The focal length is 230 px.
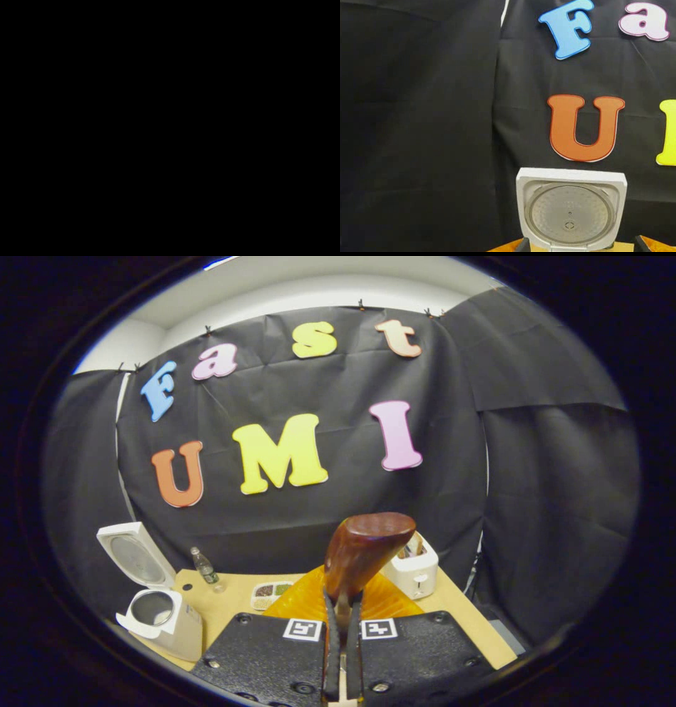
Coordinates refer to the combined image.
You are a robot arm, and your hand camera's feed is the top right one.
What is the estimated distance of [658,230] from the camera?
615 millimetres

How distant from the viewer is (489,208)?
0.905m

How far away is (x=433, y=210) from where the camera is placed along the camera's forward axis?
0.731m

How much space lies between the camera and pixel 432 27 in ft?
2.375

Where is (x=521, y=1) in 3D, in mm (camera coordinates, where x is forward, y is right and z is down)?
(998, 3, -716)

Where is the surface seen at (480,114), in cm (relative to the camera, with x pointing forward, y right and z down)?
(91.1, -11.4, -5.3)

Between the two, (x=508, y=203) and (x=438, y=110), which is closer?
(x=438, y=110)

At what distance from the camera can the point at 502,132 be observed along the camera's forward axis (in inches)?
36.91

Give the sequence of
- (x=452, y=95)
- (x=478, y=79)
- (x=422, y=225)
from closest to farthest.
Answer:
(x=422, y=225) < (x=452, y=95) < (x=478, y=79)

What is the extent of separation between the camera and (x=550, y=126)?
2.901 ft

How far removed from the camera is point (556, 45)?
90.2cm

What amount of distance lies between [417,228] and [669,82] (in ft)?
3.583

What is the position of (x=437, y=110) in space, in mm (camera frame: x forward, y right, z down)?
(774, -256, -62)

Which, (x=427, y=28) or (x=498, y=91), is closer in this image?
(x=427, y=28)

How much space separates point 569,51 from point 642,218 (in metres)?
0.818

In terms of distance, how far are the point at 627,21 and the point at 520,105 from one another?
600 mm

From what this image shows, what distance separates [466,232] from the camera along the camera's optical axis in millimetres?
810

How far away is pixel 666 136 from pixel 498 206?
771 mm

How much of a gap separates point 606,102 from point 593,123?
10.4 centimetres

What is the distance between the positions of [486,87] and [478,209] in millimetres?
557

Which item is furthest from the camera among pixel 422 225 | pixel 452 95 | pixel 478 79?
pixel 478 79

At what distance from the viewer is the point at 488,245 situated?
0.868m
